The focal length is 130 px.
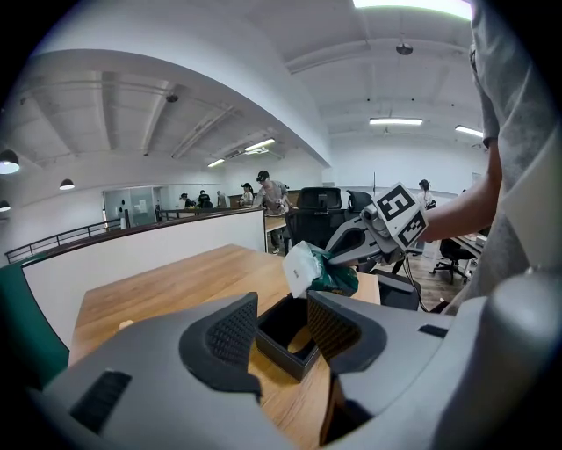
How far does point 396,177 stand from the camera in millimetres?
3039

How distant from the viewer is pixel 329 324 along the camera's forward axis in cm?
8.0

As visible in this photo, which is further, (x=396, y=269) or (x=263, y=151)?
(x=263, y=151)

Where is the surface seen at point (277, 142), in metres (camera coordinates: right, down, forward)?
(-0.132, -2.918, 4.190)

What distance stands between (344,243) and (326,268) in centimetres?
7.8

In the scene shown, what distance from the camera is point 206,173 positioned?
17.178ft

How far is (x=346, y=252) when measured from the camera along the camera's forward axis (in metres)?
0.23

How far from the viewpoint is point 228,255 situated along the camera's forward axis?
2.661ft

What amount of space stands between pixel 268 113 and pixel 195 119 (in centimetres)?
305.4

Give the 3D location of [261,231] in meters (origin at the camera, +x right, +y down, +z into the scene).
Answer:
(-0.206, 0.059, 1.377)

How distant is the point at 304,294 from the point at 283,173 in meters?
4.89

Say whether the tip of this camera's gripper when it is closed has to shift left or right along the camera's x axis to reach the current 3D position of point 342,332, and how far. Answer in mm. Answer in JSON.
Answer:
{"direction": "right", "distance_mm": 32}

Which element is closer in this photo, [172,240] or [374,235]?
[374,235]

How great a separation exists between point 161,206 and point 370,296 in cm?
629.9

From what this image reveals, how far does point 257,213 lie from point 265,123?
4.197ft

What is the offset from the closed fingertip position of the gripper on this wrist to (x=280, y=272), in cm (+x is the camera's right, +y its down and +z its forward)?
(-0.9, 16.6, 50.0)

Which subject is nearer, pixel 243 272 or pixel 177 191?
pixel 243 272

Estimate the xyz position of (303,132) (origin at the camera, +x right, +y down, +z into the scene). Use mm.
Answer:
(404, -1680, 2065)

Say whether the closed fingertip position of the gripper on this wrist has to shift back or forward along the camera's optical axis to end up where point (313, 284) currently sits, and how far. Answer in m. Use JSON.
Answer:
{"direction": "forward", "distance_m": 0.085}

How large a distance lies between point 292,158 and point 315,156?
5.529 feet

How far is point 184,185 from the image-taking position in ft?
15.57

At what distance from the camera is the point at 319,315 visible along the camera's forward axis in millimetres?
94

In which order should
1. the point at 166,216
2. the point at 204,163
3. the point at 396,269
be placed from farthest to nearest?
the point at 204,163, the point at 166,216, the point at 396,269

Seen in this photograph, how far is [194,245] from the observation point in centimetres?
78.8

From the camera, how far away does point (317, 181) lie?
4.21 metres

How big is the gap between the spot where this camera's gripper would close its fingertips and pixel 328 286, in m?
0.13

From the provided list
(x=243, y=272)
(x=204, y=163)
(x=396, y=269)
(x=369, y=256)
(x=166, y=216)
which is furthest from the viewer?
(x=204, y=163)
